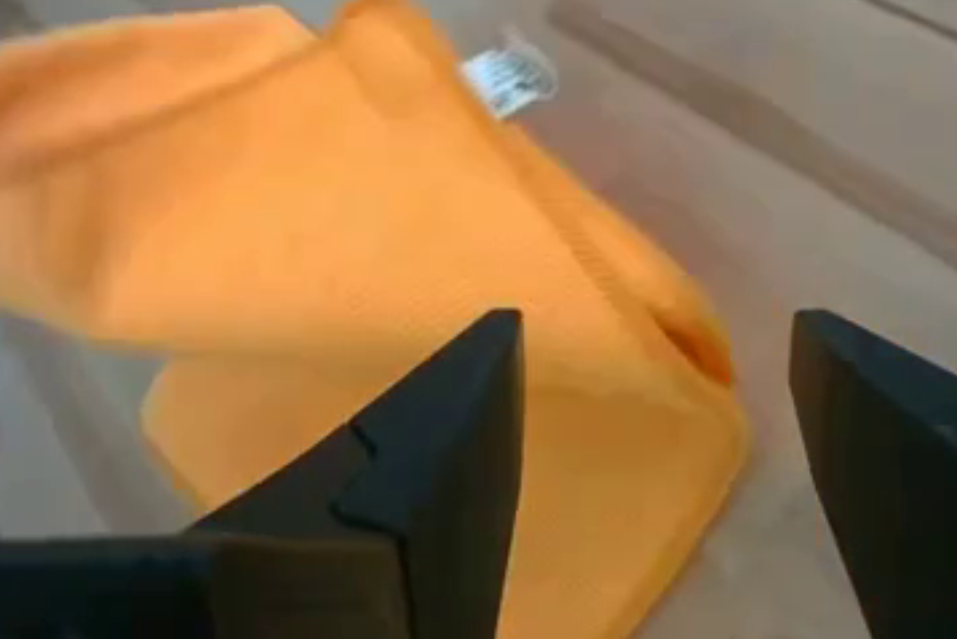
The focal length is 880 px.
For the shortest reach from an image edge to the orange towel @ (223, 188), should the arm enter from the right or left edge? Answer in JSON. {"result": "left"}
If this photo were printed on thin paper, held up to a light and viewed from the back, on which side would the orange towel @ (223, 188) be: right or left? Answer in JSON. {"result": "right"}
